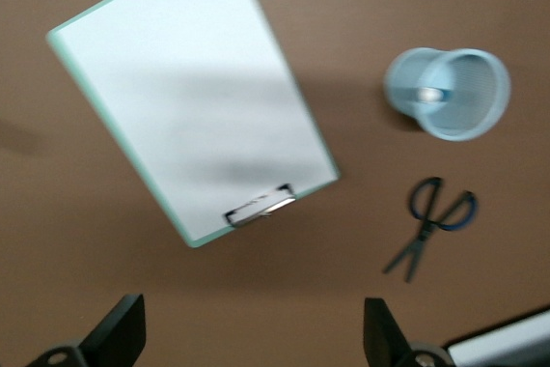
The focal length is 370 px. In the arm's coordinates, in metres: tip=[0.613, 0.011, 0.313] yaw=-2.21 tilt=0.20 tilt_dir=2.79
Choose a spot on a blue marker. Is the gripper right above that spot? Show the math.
Blue marker: at (433, 95)
Where the gripper would land: (255, 142)
Error right in the picture ≈ 0.166 m
Error up in the picture ≈ 0.067 m
Picture right, in the arm's axes = (cos(yaw), sin(yaw)) = (cos(-2.21), sin(-2.21)) = (-0.597, -0.803)
Picture up, in the arm's axes = (-sin(yaw), cos(yaw)) = (0.803, -0.597)
Move = error right · picture right + error up · picture up = 0.166 · (-0.597, -0.803) + 0.067 · (0.803, -0.597) = (-0.045, -0.173) m
Goal = tip + move = (0.613, 0.011) + (-0.045, -0.173) = (0.568, -0.162) m
Distance to move = √((-0.045)² + (-0.173)²) = 0.179 m
Lined up (within 0.02 m)? 0.179 ≥ 0.02, so no
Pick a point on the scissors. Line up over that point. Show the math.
Scissors: at (429, 228)
Where the gripper would land: (255, 142)
Error right in the picture ≈ 0.239 m
Error up in the picture ≈ -0.130 m
Picture right, in the arm's axes = (cos(yaw), sin(yaw)) = (cos(-2.21), sin(-2.21)) = (-0.597, -0.803)
Picture up, in the arm's axes = (-sin(yaw), cos(yaw)) = (0.803, -0.597)
Move = error right · picture right + error up · picture up = 0.239 · (-0.597, -0.803) + (-0.130) · (0.803, -0.597) = (-0.247, -0.114) m
Goal = tip + move = (0.613, 0.011) + (-0.247, -0.114) = (0.366, -0.103) m
Distance to move = √((-0.247)² + (-0.114)²) = 0.272 m
Lined up already (within 0.02 m)? 0.272 ≥ 0.02, so no
